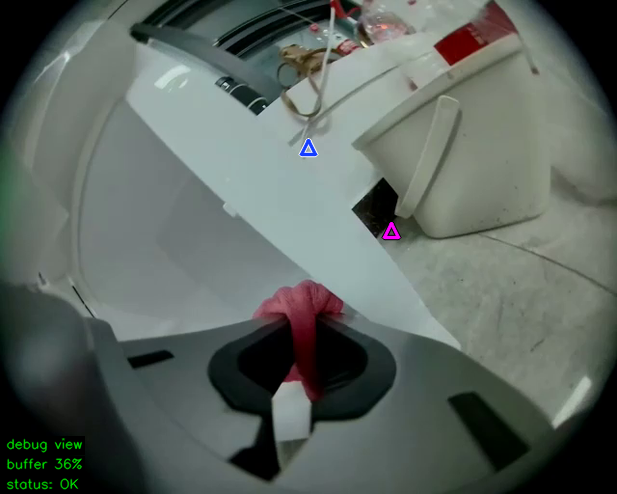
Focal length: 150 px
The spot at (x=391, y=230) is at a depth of 0.323 m.
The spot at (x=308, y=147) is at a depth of 0.279 m.
